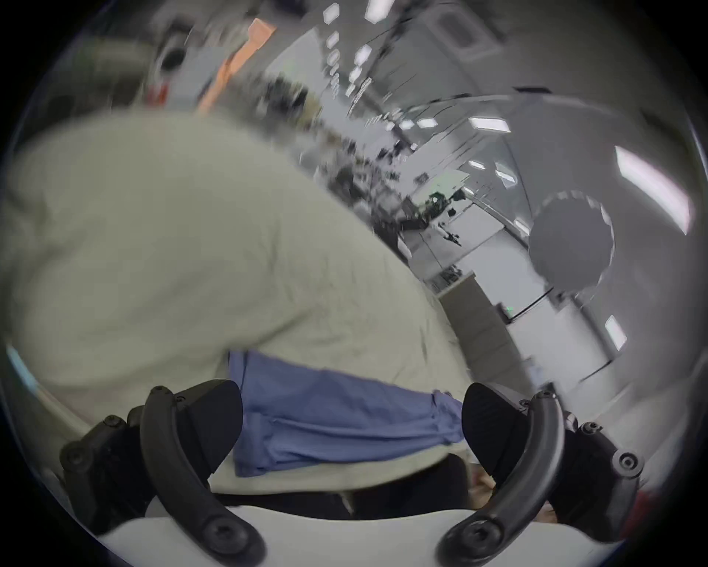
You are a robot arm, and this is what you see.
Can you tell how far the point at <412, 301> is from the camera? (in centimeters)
Roughly 92.4 cm.
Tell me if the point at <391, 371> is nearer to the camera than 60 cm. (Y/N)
Y
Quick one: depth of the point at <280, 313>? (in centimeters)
30.2 cm.
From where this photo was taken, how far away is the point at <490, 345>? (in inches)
Roughly 44.3 in.
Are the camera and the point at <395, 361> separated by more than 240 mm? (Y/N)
Y
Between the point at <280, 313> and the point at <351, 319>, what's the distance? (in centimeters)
~18.5 cm
